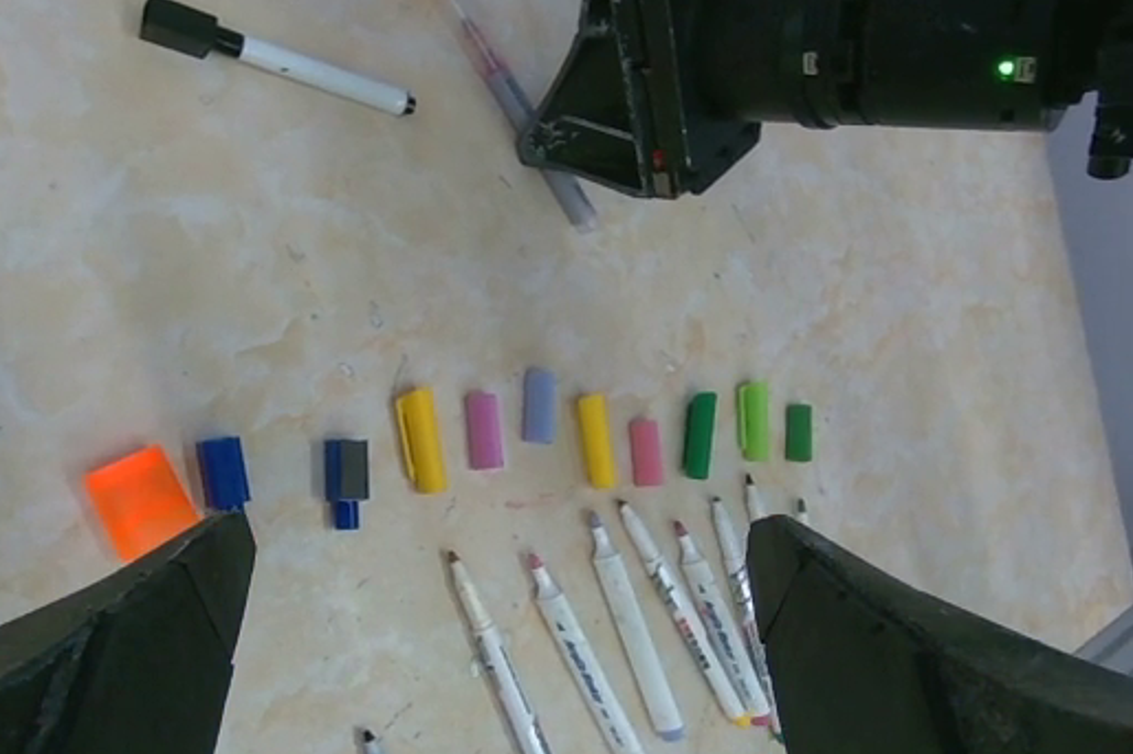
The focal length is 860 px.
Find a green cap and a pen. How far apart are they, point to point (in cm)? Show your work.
Green cap: pixel (698, 438), depth ≈ 41.2 cm
Pen: pixel (493, 656), depth ≈ 34.1 cm
Gap in the image plane ≈ 13.0 cm
Depth gap = 41.2 - 34.1 = 7.1 cm
Distance = sqrt(gap in the image plane^2 + depth gap^2) = sqrt(13.0^2 + 7.1^2) = 14.8 cm
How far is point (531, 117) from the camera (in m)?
0.36
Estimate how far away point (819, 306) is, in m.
0.49
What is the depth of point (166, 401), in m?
0.29
